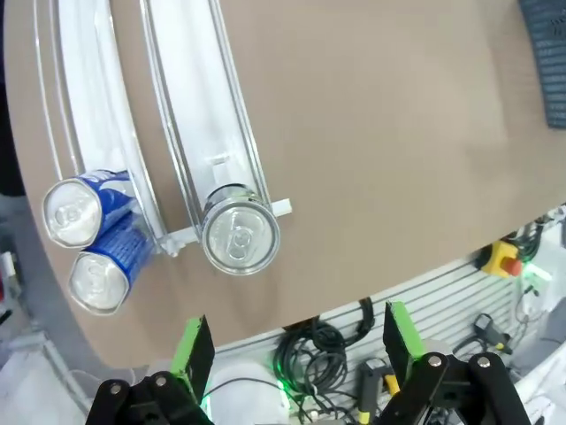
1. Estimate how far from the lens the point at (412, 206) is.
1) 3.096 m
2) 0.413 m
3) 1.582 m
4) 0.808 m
2)
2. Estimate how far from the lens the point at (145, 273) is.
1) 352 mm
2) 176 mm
1)
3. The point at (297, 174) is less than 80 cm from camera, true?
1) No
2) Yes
2)
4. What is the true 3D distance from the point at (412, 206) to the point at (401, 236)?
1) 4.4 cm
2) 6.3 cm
1)
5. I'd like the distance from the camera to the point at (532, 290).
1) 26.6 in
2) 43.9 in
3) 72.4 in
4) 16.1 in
1)
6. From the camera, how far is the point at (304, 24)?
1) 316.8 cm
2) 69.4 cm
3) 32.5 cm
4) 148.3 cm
3)
